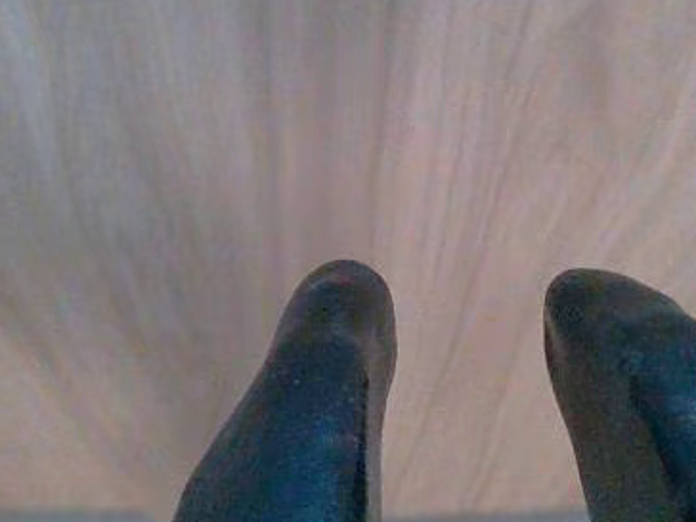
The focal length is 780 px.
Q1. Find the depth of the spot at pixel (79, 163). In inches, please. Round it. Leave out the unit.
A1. 11

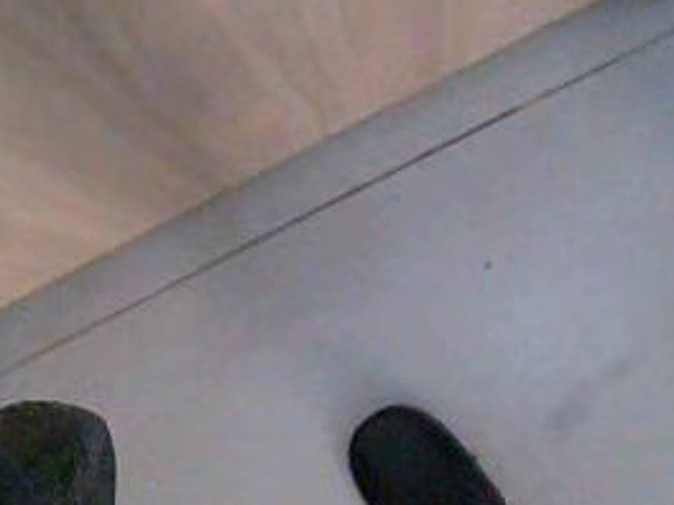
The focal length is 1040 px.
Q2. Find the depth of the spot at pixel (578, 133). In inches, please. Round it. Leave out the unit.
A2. 25

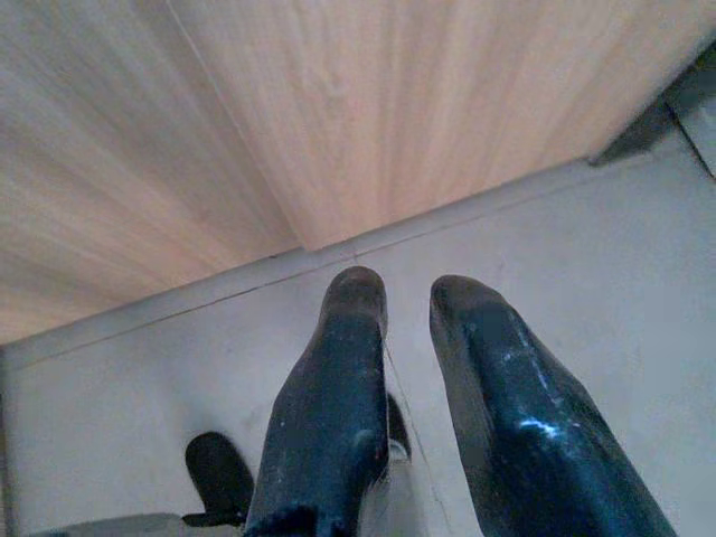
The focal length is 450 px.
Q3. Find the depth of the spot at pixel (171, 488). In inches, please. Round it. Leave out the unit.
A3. 25

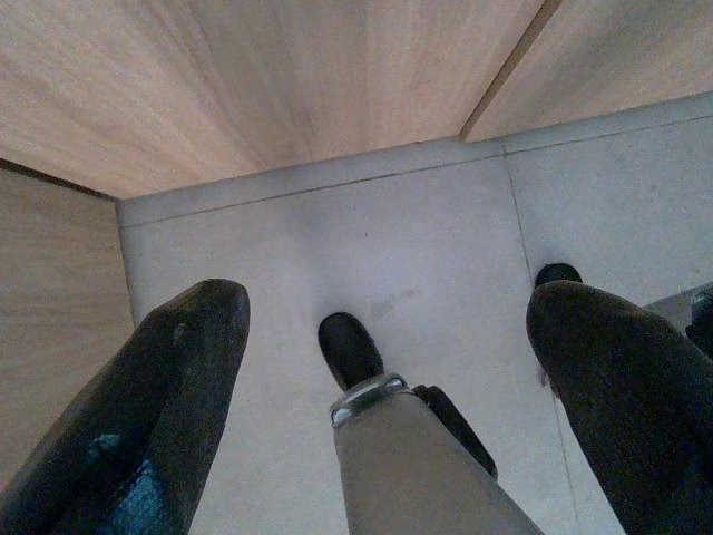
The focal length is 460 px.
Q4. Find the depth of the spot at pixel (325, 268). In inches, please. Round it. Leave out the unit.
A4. 25

